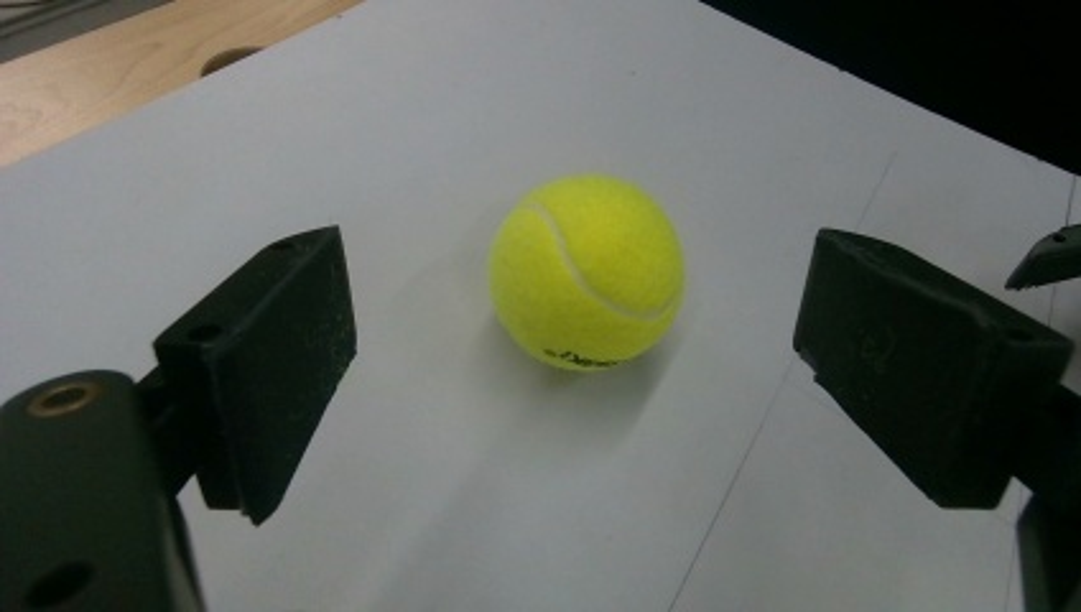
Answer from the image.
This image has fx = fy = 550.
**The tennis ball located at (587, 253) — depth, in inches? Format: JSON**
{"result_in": 6.3}

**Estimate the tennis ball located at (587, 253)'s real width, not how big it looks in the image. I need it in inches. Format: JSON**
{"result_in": 2.4}

